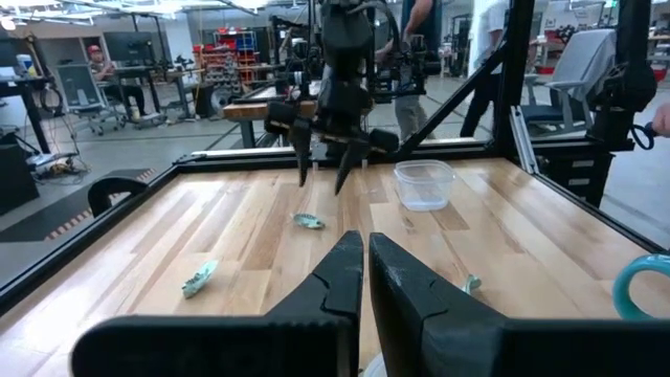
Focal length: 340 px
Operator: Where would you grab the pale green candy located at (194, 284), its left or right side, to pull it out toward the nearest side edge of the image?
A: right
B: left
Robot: B
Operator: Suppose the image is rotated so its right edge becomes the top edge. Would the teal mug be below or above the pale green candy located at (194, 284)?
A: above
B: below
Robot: A
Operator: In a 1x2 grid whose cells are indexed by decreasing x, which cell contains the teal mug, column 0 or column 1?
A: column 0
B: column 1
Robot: A
